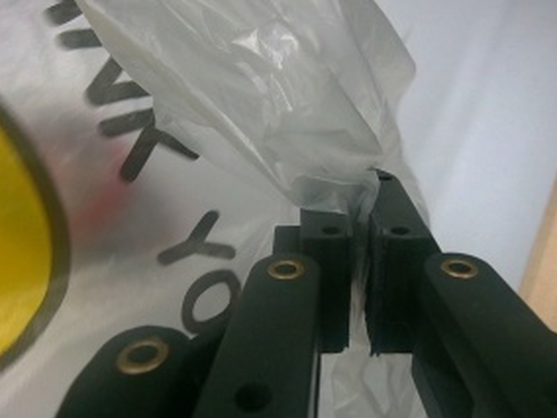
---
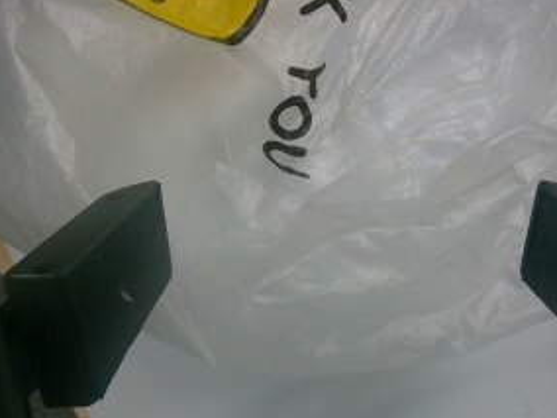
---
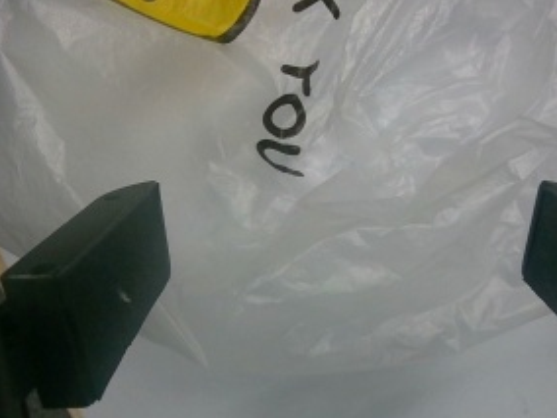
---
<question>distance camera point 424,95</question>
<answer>22.3 cm</answer>
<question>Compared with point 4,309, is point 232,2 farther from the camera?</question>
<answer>Yes</answer>
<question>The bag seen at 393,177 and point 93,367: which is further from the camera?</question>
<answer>The bag seen at 393,177</answer>
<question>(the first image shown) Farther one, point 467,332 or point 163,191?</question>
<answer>Point 163,191</answer>
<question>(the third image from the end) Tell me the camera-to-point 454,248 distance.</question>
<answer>22.1 cm</answer>
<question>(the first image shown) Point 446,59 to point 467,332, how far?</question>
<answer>26.8 cm</answer>
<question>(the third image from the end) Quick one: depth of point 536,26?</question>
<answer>28.3 cm</answer>
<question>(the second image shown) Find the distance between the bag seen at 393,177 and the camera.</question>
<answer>21.2 cm</answer>
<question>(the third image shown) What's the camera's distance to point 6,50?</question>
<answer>15.5 cm</answer>
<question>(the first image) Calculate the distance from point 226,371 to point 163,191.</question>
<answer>18.2 cm</answer>
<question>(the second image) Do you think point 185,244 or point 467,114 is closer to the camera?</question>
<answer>Point 185,244</answer>
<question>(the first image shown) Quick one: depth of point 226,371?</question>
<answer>5.6 cm</answer>
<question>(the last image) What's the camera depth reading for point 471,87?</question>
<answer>21.7 cm</answer>
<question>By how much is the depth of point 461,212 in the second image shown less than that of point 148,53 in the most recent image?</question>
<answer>5.4 cm</answer>
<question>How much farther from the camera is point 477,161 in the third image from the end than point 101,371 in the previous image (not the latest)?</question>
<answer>16.8 cm</answer>
